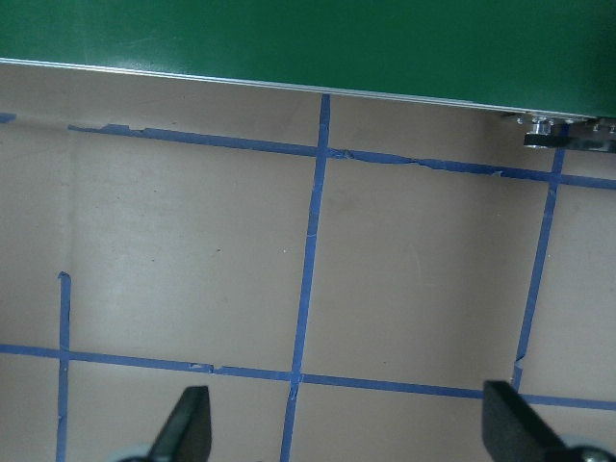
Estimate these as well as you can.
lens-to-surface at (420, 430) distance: 49.3 centimeters
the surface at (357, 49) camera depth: 36.4 centimeters
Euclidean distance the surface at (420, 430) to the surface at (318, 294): 19.3 centimeters
